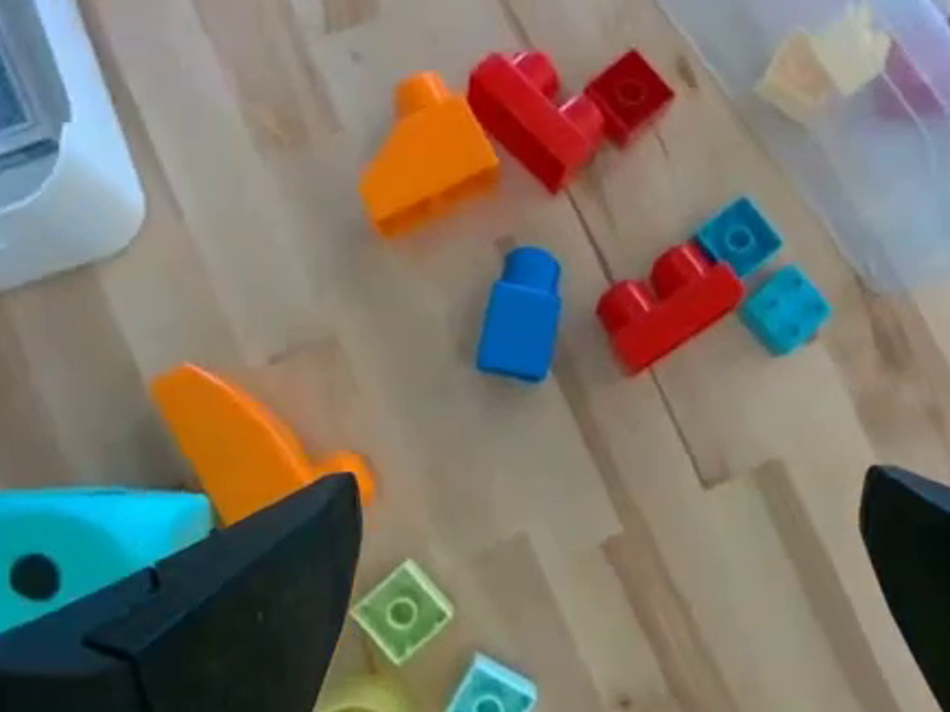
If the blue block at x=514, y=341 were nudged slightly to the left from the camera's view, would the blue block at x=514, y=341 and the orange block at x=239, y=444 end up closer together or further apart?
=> closer together
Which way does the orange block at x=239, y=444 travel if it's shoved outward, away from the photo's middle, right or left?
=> left
